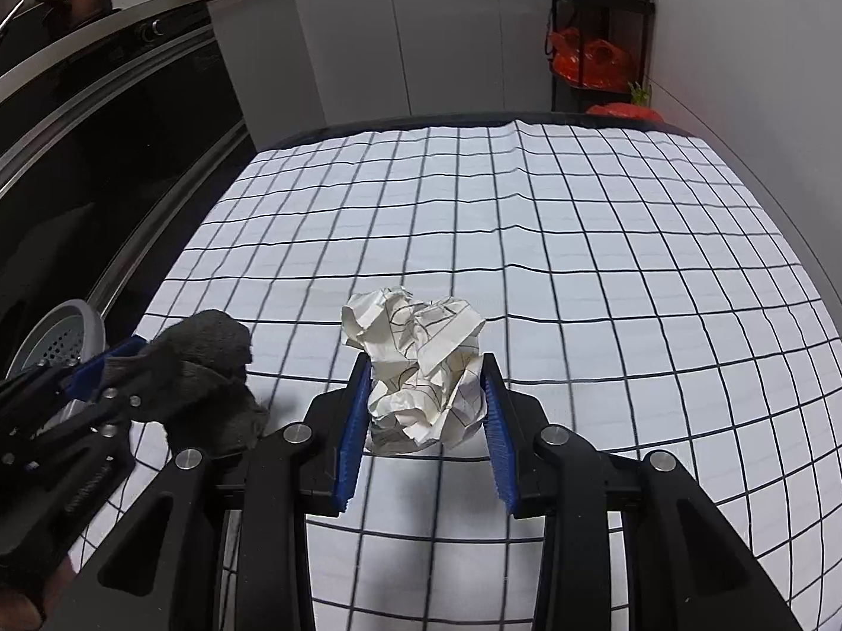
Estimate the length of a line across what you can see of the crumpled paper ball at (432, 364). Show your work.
Real size ≈ 3.6 cm
Endpoints: (370, 375), (482, 356)
Apparent size = √((482 - 370)² + (375 - 356)²) = 114 px
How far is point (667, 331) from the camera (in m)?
0.218
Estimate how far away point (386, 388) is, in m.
0.105
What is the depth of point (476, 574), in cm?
13.9
